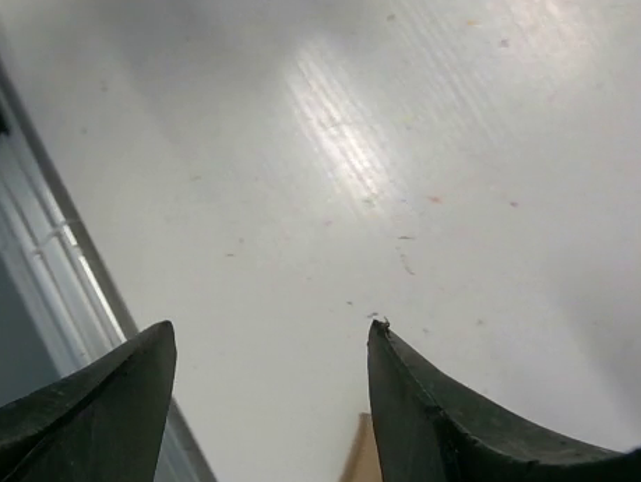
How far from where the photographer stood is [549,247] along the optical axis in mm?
291

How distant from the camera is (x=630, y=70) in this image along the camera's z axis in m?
0.269

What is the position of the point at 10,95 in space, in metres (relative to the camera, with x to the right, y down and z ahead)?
(-0.261, -0.123, 0.451)

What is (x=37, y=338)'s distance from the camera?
47.7 centimetres

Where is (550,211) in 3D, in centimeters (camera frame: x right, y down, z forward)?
(11.8, -1.5, 29.0)

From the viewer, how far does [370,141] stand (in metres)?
0.326

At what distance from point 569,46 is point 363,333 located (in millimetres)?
190

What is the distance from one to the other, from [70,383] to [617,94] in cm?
27.4

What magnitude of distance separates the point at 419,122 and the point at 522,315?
0.393 feet

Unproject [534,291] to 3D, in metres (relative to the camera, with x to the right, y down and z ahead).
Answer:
(0.113, 0.027, 0.297)

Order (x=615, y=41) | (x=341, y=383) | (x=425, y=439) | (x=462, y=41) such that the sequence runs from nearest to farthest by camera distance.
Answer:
(x=425, y=439) → (x=615, y=41) → (x=462, y=41) → (x=341, y=383)

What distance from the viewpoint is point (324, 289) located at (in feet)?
1.146

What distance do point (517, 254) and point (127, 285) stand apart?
0.285 metres

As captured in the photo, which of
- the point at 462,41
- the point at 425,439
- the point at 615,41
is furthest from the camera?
the point at 462,41

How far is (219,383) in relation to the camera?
39.3cm

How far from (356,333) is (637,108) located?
190 mm

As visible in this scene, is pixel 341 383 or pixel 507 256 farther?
pixel 341 383

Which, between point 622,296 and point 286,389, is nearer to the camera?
point 622,296

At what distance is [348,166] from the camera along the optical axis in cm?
33.4

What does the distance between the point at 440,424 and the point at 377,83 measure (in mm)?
267

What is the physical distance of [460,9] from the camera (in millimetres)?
297

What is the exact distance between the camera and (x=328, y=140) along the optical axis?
338 mm

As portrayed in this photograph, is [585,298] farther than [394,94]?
No
